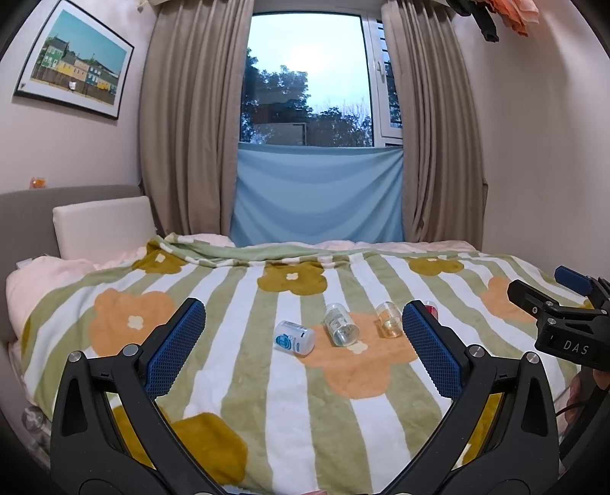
The segment joining the blue label @ (283,341) and the spot at pixel (267,241) has a length of 93.4 cm.
In camera coordinates, the spot at pixel (439,85) has a depth of 93.3 cm.
The depth of the spot at pixel (432,150) is 107.4 cm.
The blue label @ (283,341) and the spot at pixel (369,124) differ in depth, and the closer of them is the blue label @ (283,341).
Measured from the camera, the farther of the spot at pixel (280,175) and the spot at pixel (141,269) is the spot at pixel (280,175).
The depth at the spot at pixel (267,241) is 135.3 cm.
